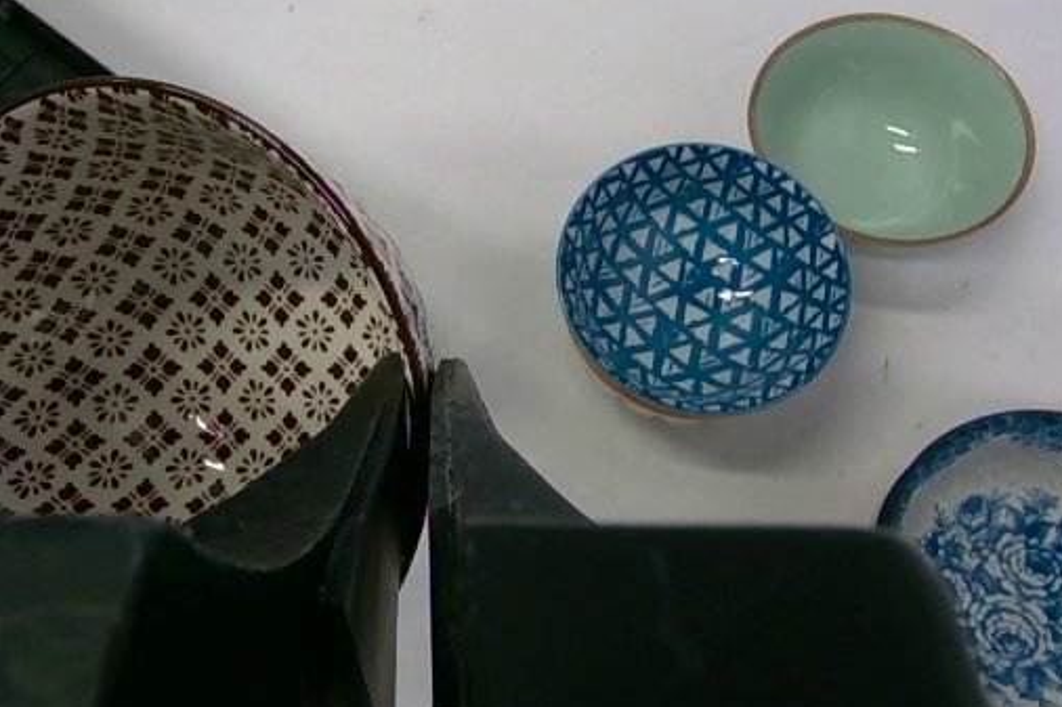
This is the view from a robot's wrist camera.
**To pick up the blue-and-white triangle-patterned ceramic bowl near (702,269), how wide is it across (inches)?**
Best guess: 4.6 inches.

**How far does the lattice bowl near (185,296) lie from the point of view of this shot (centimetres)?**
Close to 19.7 centimetres.

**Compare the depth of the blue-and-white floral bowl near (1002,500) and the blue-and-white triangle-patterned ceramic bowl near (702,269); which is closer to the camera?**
The blue-and-white floral bowl, by the look of it.

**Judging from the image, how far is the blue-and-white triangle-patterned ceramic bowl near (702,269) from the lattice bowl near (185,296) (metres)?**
Around 0.258 metres.

